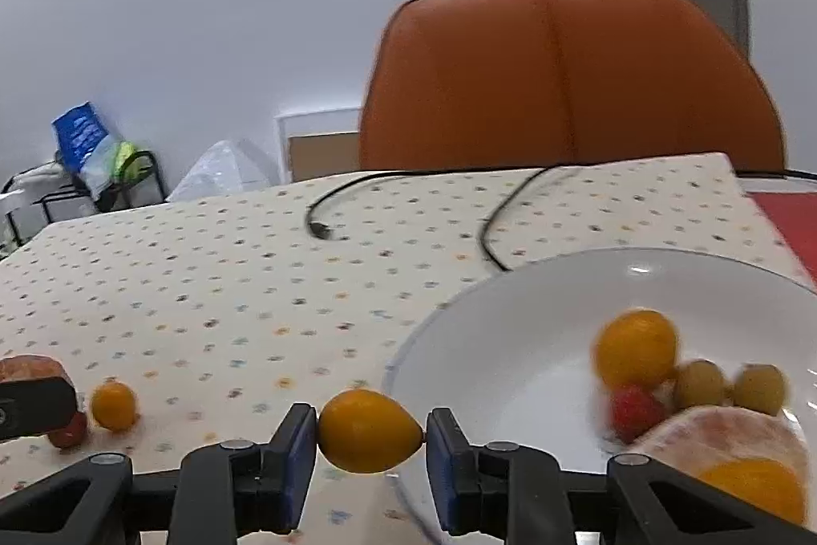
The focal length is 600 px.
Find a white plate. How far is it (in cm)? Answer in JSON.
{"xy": [502, 355], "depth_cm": 25.9}
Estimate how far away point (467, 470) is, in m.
0.098
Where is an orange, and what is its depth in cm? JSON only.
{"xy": [368, 432], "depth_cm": 13.3}
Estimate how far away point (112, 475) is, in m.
0.082
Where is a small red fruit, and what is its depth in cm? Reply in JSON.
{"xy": [636, 410], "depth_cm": 20.6}
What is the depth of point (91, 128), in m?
1.794
